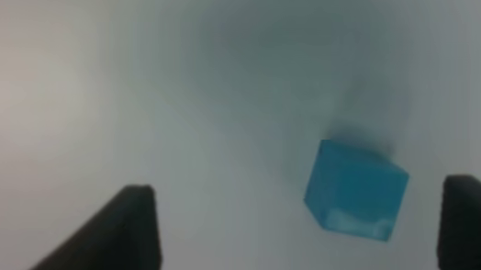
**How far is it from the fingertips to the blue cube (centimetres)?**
17.8

